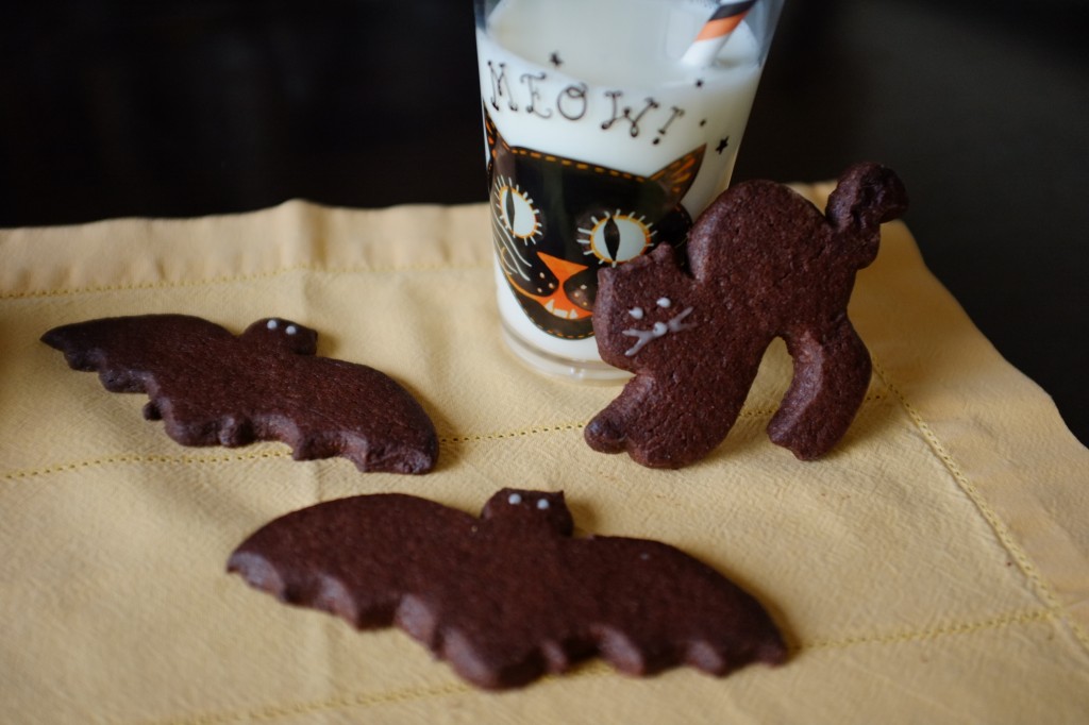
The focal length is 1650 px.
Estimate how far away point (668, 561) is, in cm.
35.9
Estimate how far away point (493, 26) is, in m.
0.39
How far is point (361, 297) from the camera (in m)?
0.45
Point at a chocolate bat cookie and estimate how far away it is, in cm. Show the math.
Location: (506, 589)
Opposite edges: (240, 545), (776, 633)
Size in pixels = √((776 − 240)² + (633 − 545)²) = 543 px
True size ≈ 11.6 cm
Distance = focal length × true size / size in pixels = 1650 × 11.6 / 543 = 35.2 cm
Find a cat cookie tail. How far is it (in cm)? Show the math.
Location: (866, 206)
Opposite edges: (858, 267), (876, 164)
Size in pixels = √((876 − 858)² + (267 − 164)²) = 105 px
True size ≈ 2.5 cm
Distance = focal length × true size / size in pixels = 1650 × 2.5 / 105 = 39.3 cm
